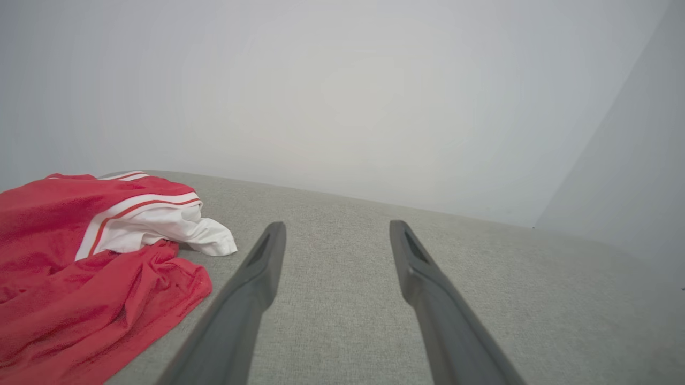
Query: Taking depth into account, what's the distance between the spot at <420, 193> and the spot at <571, 310>? Tell me briefly.
Result: Measured in 3D, the distance from the spot at <420, 193> to the spot at <571, 310> is 40.6 centimeters.
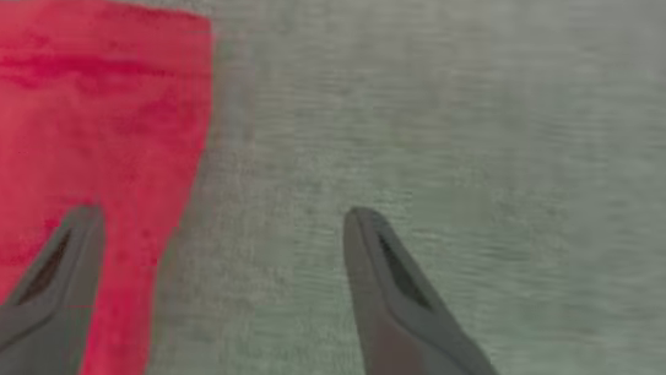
Query: Taking depth into account, what's the distance between the spot at <634, 248> and the spot at <651, 240>? Tell me briefly.
Result: Measured in 3D, the distance from the spot at <634, 248> to the spot at <651, 240> is 0.5 centimeters.
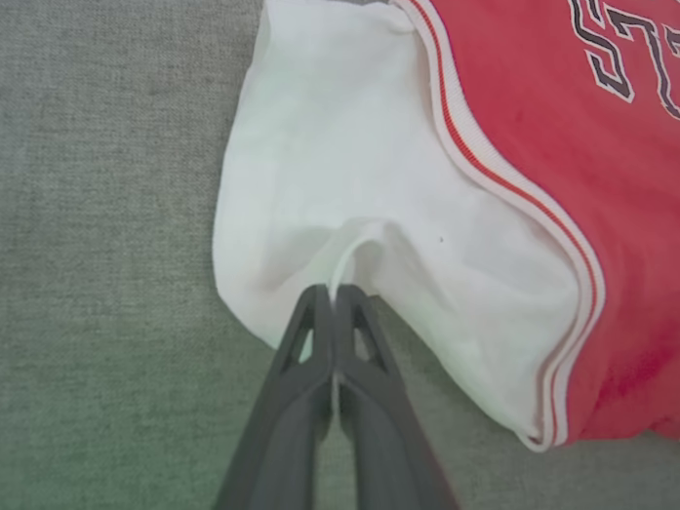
Query: Taking depth into account, what's the distance between the spot at <619, 96> and the spot at <609, 12>? Tell me briefly.
Result: Measured in 3D, the distance from the spot at <619, 96> to the spot at <609, 12> is 5.0 centimeters.
